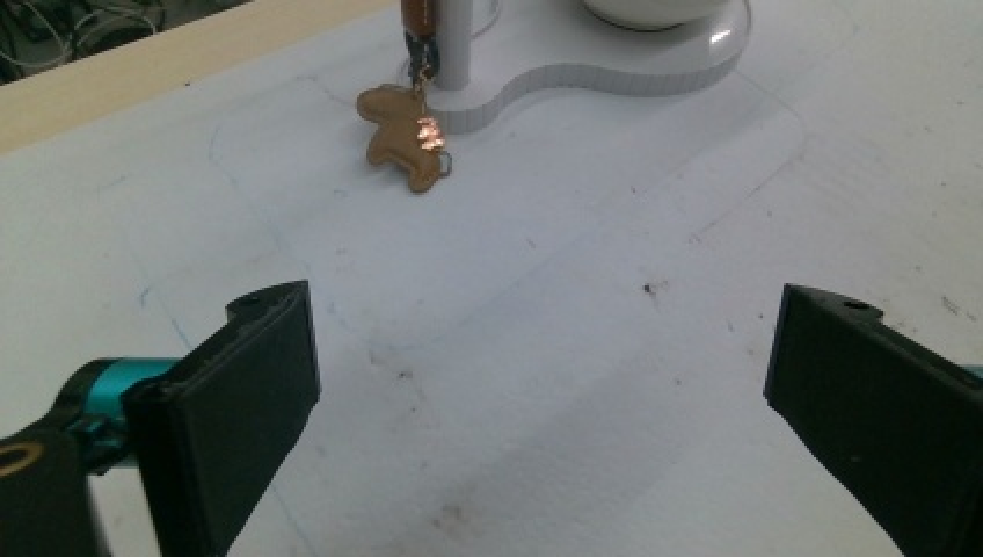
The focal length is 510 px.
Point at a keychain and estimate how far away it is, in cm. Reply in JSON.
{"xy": [406, 142], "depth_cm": 25.0}
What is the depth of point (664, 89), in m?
0.30
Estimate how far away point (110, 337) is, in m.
0.20
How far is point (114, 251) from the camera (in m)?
0.22
